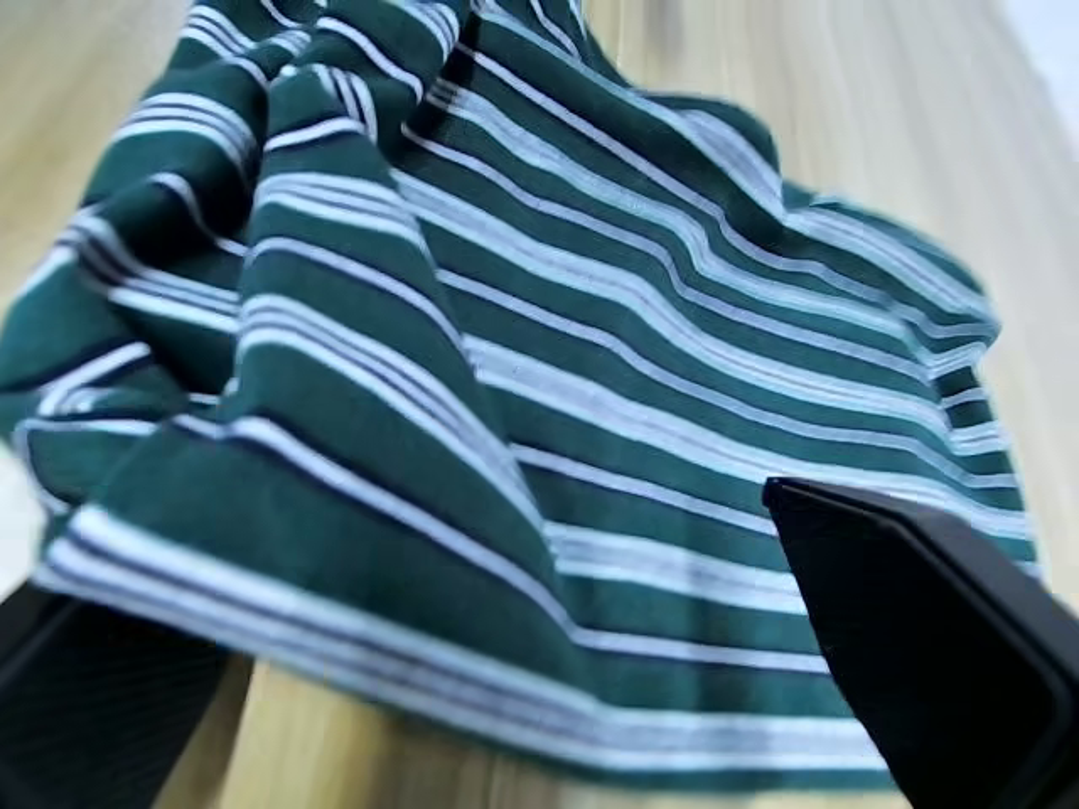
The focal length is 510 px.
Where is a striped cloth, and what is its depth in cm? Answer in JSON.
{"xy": [506, 388], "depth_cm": 12.8}
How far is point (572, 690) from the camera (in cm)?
9.3
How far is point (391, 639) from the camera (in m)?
0.07
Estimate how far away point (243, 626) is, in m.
0.06
